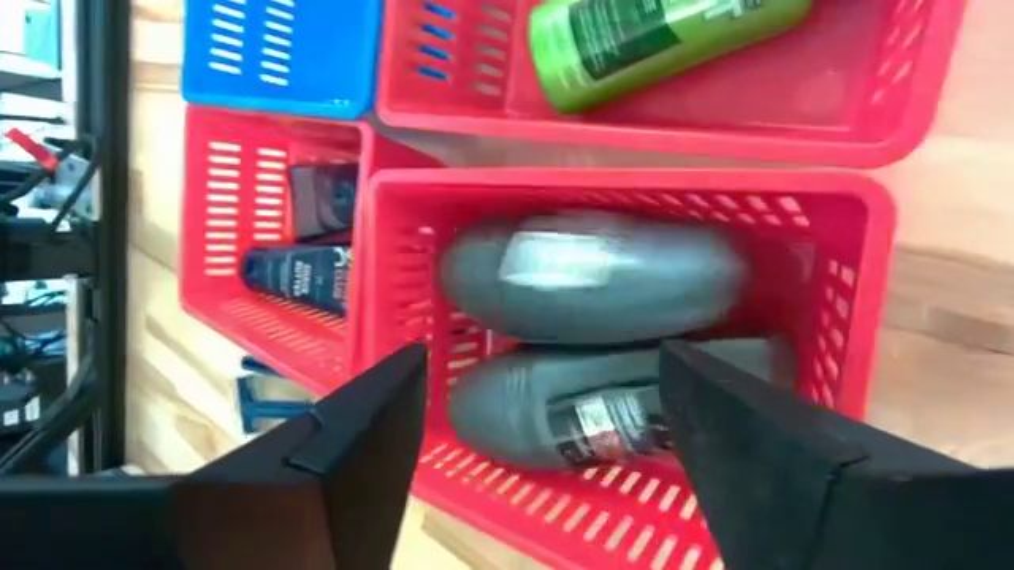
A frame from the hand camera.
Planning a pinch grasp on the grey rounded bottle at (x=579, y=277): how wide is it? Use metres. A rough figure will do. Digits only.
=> 0.04
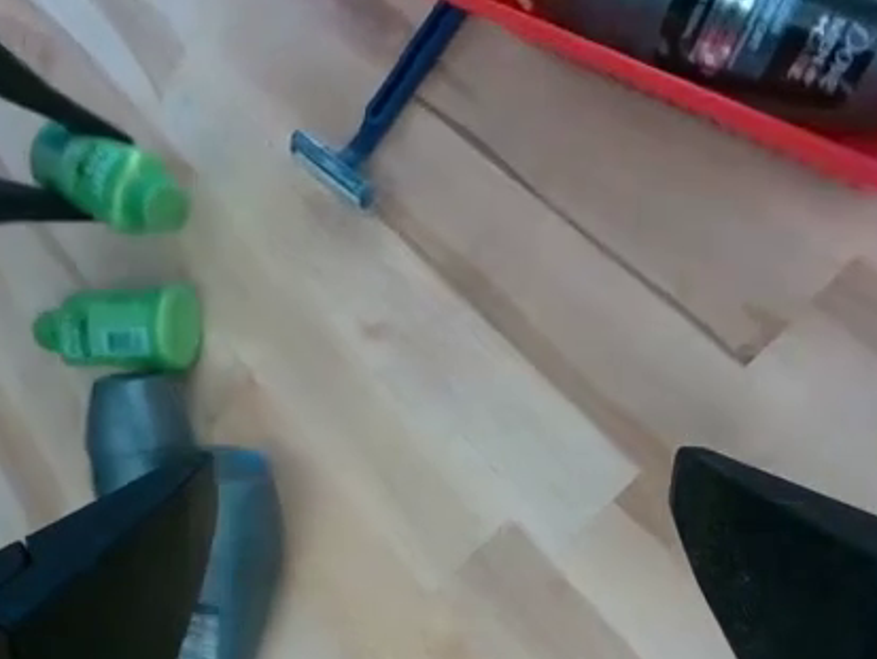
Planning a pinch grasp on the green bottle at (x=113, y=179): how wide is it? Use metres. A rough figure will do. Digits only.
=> 0.03
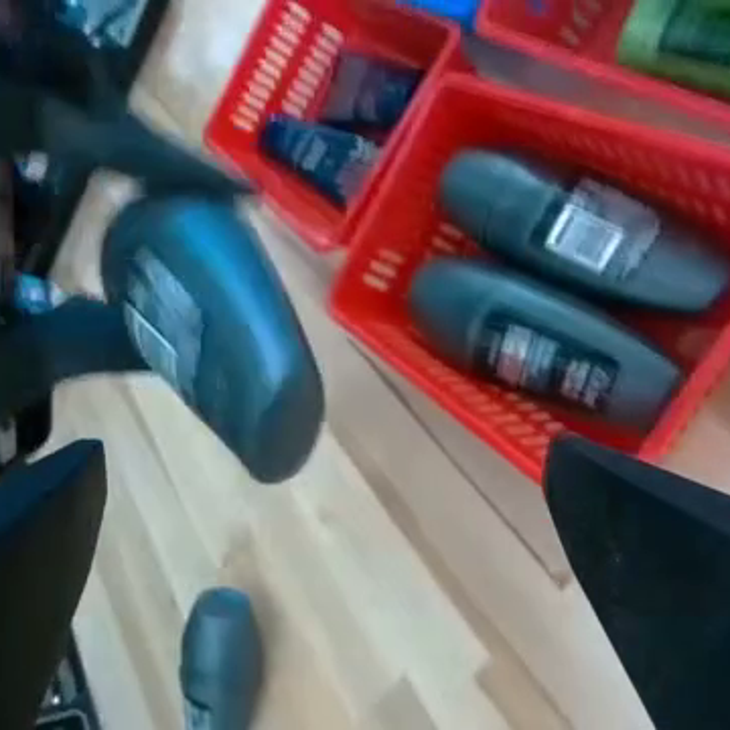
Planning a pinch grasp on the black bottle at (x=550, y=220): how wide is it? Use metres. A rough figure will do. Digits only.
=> 0.04
